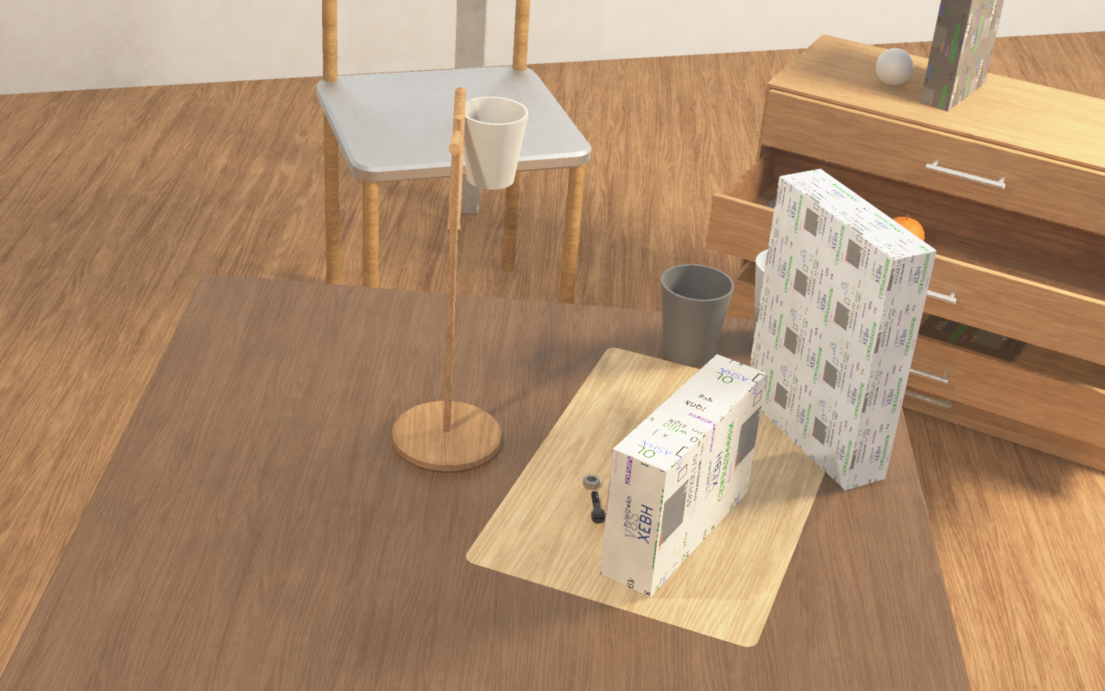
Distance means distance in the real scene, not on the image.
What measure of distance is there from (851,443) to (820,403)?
0.203ft

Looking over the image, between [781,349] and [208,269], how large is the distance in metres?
1.79

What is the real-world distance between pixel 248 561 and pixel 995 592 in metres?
1.44

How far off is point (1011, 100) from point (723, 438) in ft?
4.96

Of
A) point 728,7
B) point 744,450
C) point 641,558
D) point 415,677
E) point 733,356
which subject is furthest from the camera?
point 728,7

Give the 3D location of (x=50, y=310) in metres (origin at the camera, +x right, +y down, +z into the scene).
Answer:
(-0.998, -0.069, 3.053)

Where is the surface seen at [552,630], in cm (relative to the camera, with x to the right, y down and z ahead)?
(0.0, 27.2, 146.6)

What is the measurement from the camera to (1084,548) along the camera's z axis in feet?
8.61

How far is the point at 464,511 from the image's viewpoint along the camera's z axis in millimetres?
1610

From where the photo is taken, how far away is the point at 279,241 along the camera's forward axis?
335.2cm

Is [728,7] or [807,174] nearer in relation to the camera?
[807,174]

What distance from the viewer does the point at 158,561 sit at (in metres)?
1.51

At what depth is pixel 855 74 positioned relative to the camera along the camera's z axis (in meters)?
2.85

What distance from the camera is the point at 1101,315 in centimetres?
242.8

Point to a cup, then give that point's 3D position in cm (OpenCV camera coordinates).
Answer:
[493, 141], at (-6.5, -22.3, 167.7)

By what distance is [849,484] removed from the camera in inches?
66.17

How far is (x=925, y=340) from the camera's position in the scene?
2.74 meters

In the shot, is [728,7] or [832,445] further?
[728,7]
